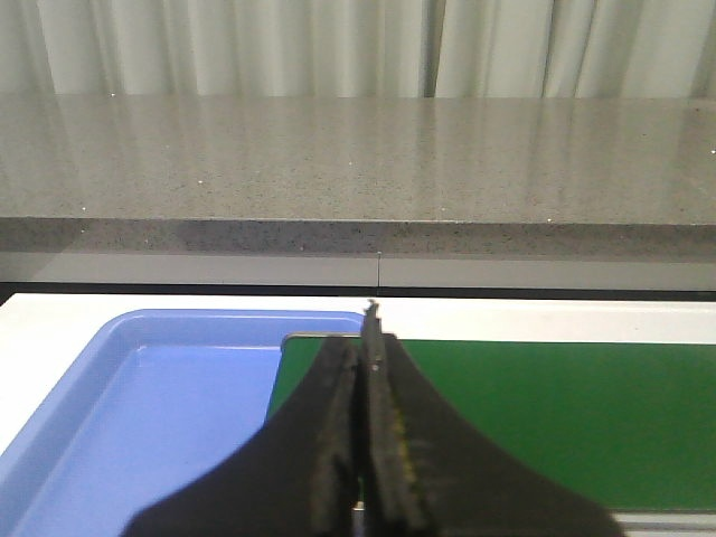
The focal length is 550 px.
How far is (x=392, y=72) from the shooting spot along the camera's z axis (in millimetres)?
1153

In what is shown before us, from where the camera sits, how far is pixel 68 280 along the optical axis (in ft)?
2.059

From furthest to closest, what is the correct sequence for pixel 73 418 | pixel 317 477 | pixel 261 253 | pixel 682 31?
pixel 682 31 → pixel 261 253 → pixel 73 418 → pixel 317 477

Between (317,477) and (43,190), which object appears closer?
(317,477)

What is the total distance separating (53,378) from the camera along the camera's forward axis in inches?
19.44

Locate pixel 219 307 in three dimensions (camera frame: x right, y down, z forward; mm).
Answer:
(-152, 69, 601)

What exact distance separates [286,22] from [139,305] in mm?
727

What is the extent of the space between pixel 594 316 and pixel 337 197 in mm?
309

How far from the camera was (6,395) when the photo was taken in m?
0.475

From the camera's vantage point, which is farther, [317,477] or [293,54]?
[293,54]

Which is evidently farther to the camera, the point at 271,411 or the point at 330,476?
the point at 271,411

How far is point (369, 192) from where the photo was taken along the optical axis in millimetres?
655

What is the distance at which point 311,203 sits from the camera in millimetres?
625

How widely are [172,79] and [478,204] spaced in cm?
83.2

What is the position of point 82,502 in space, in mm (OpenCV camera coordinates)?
(-190, 178, 379)

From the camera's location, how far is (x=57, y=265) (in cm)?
61.8

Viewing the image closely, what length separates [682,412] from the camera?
36.1 centimetres

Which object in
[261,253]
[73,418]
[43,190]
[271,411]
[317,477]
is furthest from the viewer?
[43,190]

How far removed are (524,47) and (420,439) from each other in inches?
45.88

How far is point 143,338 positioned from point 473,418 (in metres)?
0.330

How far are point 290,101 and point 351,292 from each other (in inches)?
24.92

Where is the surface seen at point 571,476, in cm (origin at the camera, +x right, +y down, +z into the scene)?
(12.2, 13.4, 31.9)

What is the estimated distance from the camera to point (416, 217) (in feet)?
1.922
